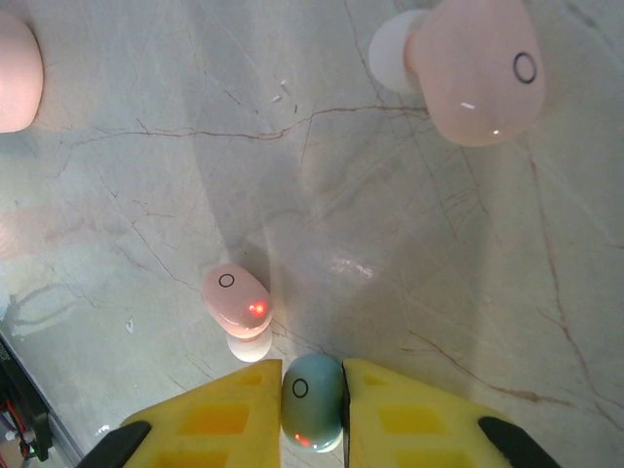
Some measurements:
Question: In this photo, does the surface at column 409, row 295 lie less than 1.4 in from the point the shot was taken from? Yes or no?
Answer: No.

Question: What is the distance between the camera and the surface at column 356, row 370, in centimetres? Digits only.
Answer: 8.2

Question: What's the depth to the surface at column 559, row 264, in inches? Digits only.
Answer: 2.4

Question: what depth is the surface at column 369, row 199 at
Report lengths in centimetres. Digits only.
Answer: 8.0

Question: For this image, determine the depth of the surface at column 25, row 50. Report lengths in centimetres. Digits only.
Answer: 15.7

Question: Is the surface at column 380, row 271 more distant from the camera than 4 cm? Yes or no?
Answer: Yes.

